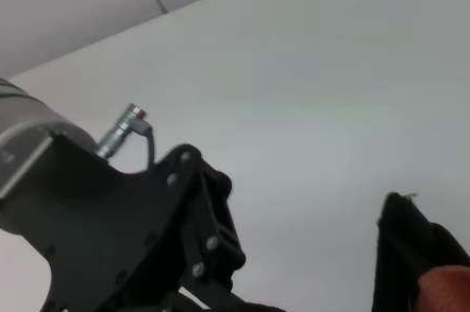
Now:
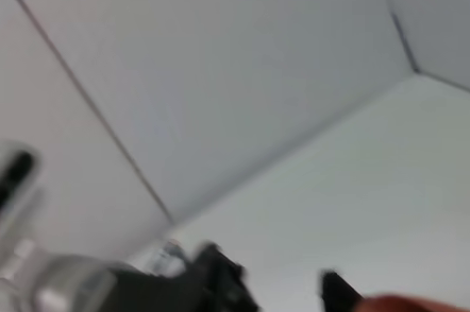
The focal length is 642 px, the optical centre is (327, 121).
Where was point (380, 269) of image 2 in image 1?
[397, 136]
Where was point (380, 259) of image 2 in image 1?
[399, 123]
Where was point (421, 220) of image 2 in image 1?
[459, 86]
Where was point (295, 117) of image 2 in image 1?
out of view
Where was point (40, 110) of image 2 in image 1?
out of view
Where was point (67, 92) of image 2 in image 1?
out of view
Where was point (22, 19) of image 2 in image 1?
out of view
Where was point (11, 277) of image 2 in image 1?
out of view
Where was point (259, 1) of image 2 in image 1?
out of view
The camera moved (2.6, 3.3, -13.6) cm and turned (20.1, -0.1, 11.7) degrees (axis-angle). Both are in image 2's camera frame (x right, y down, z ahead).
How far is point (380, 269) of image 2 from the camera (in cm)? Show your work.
In image 1: (397, 136)
Lens distortion: small
Corrected for the turn = (397, 136) rotated by (-20.1, 0.1, -11.7) degrees = (429, 355)
Shift in y = 355 − 269 = 86 px
Pixels from centre = 355 − 121 = 234 px
Depth = (focal length × move down − pixels from centre × move ahead) ÷ shift = (642 × 3.3 − 234 × (-13.6)) ÷ 86 = (2118.6 − (-3182.4)) ÷ 86 = 5301 ÷ 86 = 61.6 cm
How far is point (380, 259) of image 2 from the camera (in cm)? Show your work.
In image 1: (399, 123)
Lens distortion: small
Corrected for the turn = (399, 123) rotated by (-20.1, 0.1, -11.7) degrees = (428, 340)
Shift in y = 340 − 259 = 81 px
Pixels from centre = 340 − 121 = 219 px
Depth = (focal length × move down − pixels from centre × move ahead) ÷ shift = (642 × 3.3 − 219 × (-13.6)) ÷ 81 = (2118.6 − (-2978.4)) ÷ 81 = 5097 ÷ 81 = 62.9 cm
